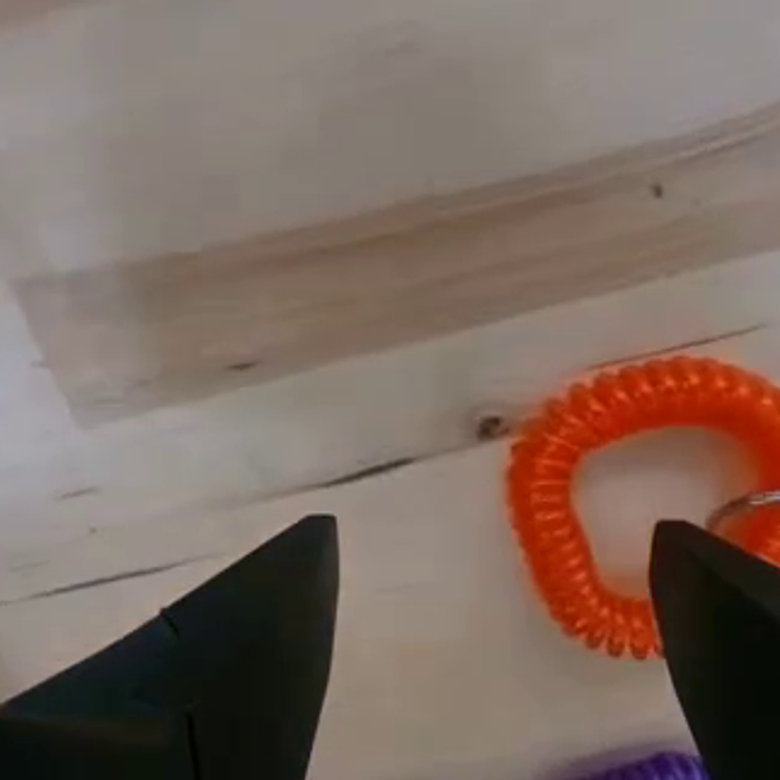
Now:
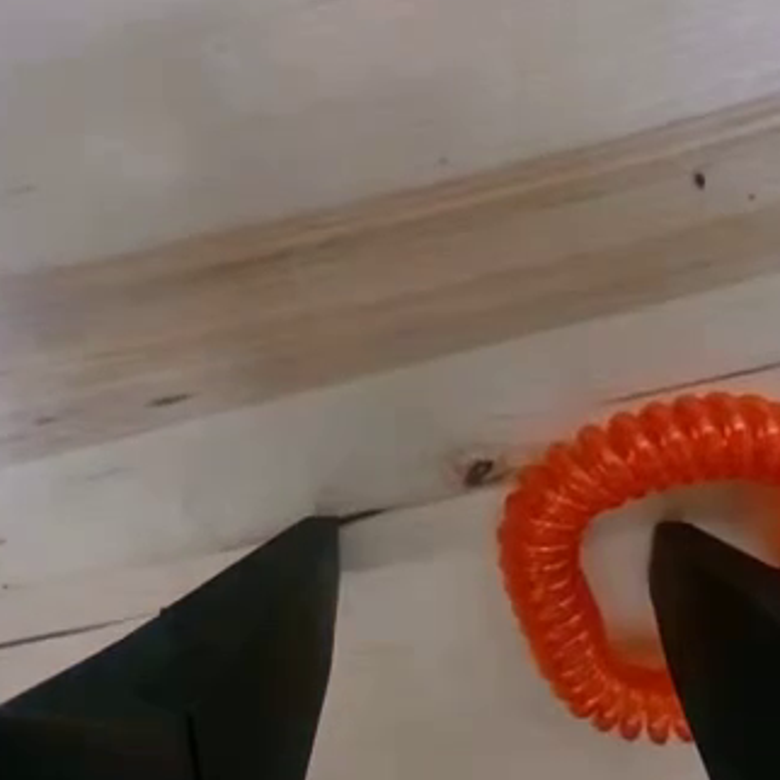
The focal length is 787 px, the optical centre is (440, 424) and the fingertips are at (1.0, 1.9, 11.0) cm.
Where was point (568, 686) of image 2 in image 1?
[561, 607]
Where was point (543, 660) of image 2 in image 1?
[541, 584]
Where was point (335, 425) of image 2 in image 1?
[374, 389]
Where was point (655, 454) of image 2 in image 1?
[631, 405]
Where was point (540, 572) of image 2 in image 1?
[539, 505]
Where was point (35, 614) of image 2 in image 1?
[116, 555]
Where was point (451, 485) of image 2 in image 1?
[467, 437]
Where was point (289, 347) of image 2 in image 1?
[342, 322]
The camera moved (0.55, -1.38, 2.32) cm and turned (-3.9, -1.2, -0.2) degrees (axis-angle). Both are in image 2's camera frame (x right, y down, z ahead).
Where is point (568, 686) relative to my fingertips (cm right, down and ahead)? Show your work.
Same point in image 1: (561, 607)
Lens distortion: small
With the camera's turn undone = (561, 607) rotated by (3.9, 1.2, 0.2) degrees = (576, 552)
Parallax in y = 552 − 686 = -134 px
Pixels from centre = 552 − 424 = 128 px
Depth = (focal length × move down − pixels from centre × move ahead) ÷ parallax = (787 × (-1.38) − 128 × 2.32) ÷ (-134) = (-1086.06 − 296.96) ÷ (-134) = -1383.02 ÷ (-134) = 10.3 cm
Right of the camera = (x − centre x) × depth ÷ focal length = (568 − 440) × 10.3 ÷ 787 = 1.7 cm
Down from the camera = (y − centre y) × depth ÷ focal length = (686 − 424) × 10.3 ÷ 787 = 3.4 cm
Offset = (right, down, depth) − fingertips = (1.7, 3.4, 10.3) − (1.0, 1.9, 11.0) = (0.7, 1.5, -0.7) cm
Between the fingers? maybe
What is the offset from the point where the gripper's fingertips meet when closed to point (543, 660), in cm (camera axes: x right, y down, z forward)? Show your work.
Same point in image 1: (541, 584)
Lens distortion: small
With the camera's turn undone = (541, 584) rotated by (3.9, 1.2, 0.2) degrees = (556, 530)
Parallax in y = 530 − 660 = -130 px
Pixels from centre = 530 − 424 = 106 px
Depth = (focal length × move down − pixels from centre × move ahead) ÷ parallax = (787 × (-1.38) − 106 × 2.32) ÷ (-130) = (-1086.06 − 245.92) ÷ (-130) = -1331.98 ÷ (-130) = 10.2 cm
Right of the camera = (x − centre x) × depth ÷ focal length = (543 − 440) × 10.2 ÷ 787 = 1.3 cm
Down from the camera = (y − centre y) × depth ÷ focal length = (660 − 424) × 10.2 ÷ 787 = 3.1 cm
Offset = (right, down, depth) − fingertips = (1.3, 3.1, 10.2) − (1.0, 1.9, 11.0) = (0.3, 1.2, -0.8) cm
Between the fingers? yes
